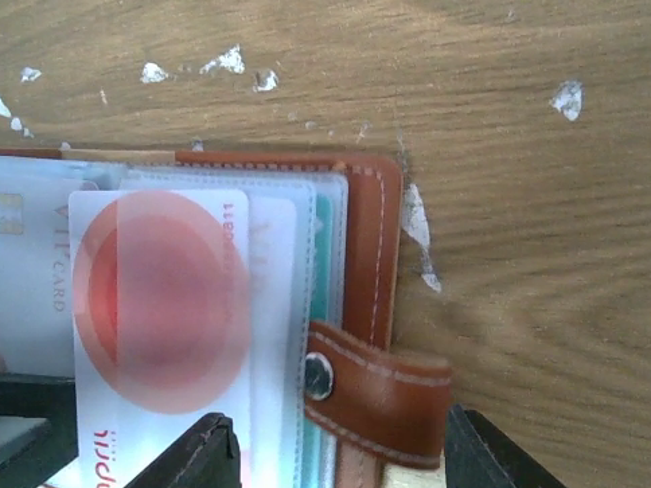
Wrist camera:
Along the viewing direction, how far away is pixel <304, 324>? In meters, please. About 0.108 m.
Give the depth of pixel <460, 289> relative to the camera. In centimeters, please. About 10.7 cm.
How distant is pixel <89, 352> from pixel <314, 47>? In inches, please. About 3.7 in.
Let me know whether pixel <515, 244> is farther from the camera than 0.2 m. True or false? False.
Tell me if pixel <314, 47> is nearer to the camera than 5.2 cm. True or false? False.
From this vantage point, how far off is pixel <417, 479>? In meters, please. About 0.113 m.
